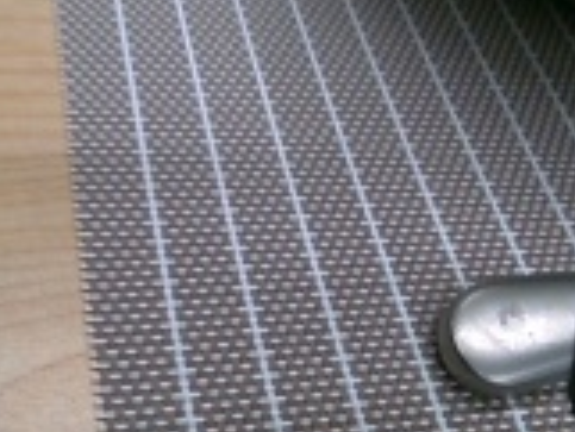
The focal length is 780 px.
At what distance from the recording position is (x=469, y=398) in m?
0.125

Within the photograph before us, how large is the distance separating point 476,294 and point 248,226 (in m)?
0.038

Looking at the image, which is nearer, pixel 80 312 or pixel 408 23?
pixel 80 312

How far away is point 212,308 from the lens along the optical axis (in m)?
0.123

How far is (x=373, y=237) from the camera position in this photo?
0.138 meters

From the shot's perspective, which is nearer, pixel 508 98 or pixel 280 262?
pixel 280 262

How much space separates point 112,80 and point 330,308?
0.059 metres

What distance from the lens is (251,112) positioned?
148 mm

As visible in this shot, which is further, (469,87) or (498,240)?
(469,87)

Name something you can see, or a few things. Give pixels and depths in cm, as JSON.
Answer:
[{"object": "knife", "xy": [501, 333], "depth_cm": 12.7}, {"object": "striped placemat", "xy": [273, 155], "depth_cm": 14.3}]

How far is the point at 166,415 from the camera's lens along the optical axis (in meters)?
0.111

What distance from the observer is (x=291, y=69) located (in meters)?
0.158

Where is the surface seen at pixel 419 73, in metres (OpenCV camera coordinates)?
(0.026, -0.029, 0.166)

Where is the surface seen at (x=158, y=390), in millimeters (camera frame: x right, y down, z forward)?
(-19, 26, 113)

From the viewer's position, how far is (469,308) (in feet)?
0.421

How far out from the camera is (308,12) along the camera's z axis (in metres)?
0.169

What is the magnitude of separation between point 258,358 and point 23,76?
0.069 meters
